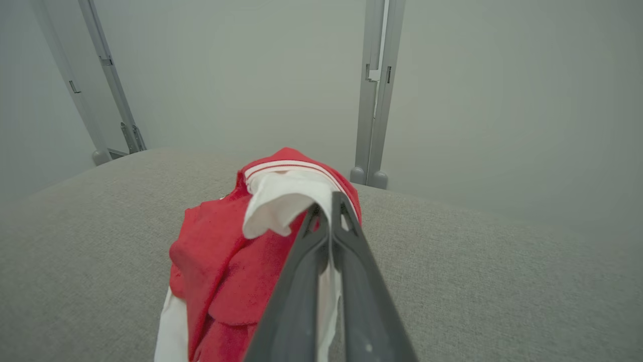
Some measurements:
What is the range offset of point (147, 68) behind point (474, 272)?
24.2 in
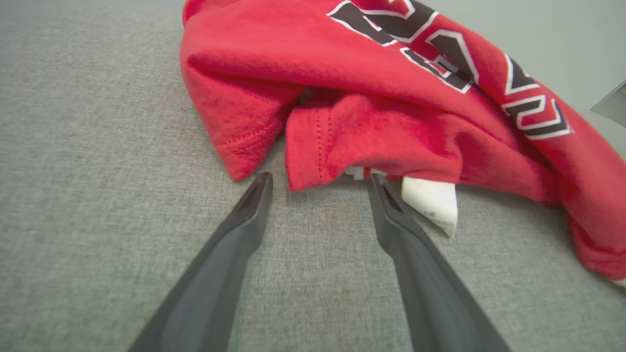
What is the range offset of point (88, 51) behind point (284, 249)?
2.0 in
